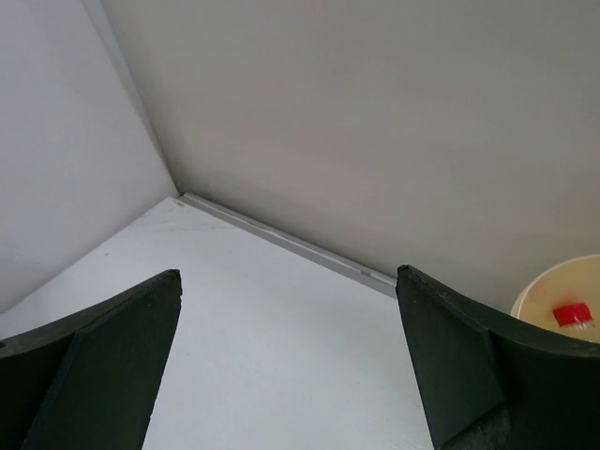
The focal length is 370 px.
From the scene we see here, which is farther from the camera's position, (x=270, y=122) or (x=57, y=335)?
(x=270, y=122)

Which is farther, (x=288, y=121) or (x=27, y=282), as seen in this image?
(x=27, y=282)

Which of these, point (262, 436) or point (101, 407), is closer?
point (101, 407)

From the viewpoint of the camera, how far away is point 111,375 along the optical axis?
0.310 ft

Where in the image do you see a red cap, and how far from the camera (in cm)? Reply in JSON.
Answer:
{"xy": [570, 314], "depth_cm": 37.2}

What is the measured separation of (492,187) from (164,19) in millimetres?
619

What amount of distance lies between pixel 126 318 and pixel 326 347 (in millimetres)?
516

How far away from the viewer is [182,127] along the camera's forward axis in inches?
32.96

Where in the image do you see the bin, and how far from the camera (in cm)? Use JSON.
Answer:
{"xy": [553, 286], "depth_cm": 34.9}

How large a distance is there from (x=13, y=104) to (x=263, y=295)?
1.878 feet

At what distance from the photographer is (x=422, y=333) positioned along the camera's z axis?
4.62 inches

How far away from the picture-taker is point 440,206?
1.771 ft

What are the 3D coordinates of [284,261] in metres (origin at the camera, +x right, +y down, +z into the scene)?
(-0.034, 0.066, 0.733)

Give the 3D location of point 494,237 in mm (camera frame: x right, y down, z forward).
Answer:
(270, 14, 516)

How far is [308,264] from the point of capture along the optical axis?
719mm

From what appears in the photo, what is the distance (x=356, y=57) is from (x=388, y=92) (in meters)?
0.061

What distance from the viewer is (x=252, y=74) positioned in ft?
1.996

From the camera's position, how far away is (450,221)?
0.546m

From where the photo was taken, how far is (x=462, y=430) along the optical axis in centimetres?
8.9
